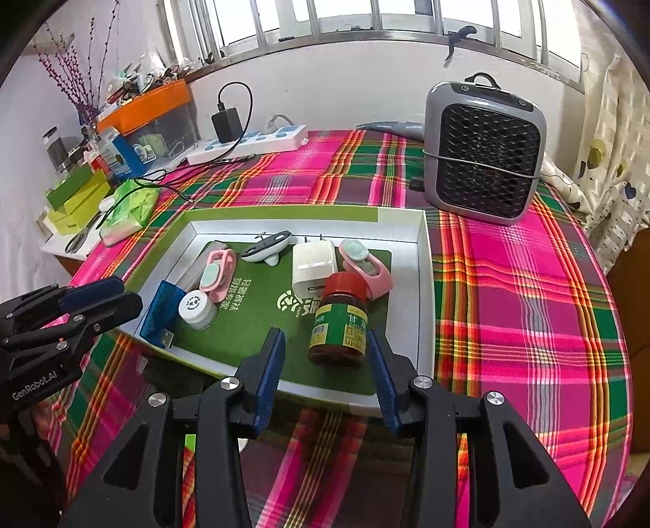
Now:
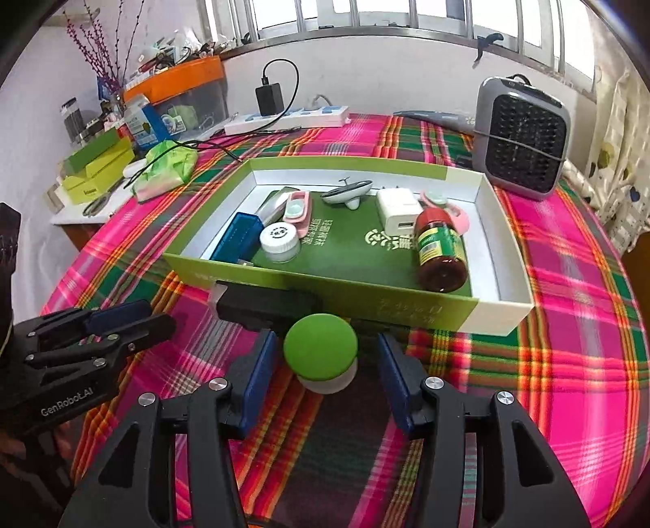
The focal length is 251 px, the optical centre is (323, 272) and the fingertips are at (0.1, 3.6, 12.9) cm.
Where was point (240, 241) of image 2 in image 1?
[164, 311]
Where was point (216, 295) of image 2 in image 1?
[141, 367]
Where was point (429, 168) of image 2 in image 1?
[358, 210]
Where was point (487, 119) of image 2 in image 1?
[435, 136]
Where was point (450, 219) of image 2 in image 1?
[363, 281]
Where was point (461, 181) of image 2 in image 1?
[396, 221]
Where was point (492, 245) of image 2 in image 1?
[421, 305]
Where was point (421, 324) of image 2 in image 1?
[310, 407]
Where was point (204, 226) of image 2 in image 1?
[141, 291]
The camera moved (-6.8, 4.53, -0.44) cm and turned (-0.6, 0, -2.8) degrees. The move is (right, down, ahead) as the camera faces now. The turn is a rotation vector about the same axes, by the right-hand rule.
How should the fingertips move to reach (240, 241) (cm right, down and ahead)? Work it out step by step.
Match in image 1: (164, 311)
Lens distortion: too large to triangulate
Depth ≈ 17.3 cm
Right of the camera ≈ -6.0 cm
Down from the camera ≈ -2.2 cm
From the fingertips = (right, down, depth) - fingertips = (-6.0, -2.2, 17.3) - (0.1, 3.6, 12.9) = (-6.1, -5.8, 4.4) cm
Is that point where the fingertips would close? no
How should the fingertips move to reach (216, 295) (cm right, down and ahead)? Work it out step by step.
Match in image 1: (141, 367)
Lens distortion: too large to triangulate
Depth ≈ 13.8 cm
Right of the camera ≈ -6.3 cm
Down from the camera ≈ 1.4 cm
From the fingertips = (right, down, depth) - fingertips = (-6.3, 1.4, 13.8) - (0.1, 3.6, 12.9) = (-6.4, -2.2, 0.9) cm
Is that point where the fingertips would close? no
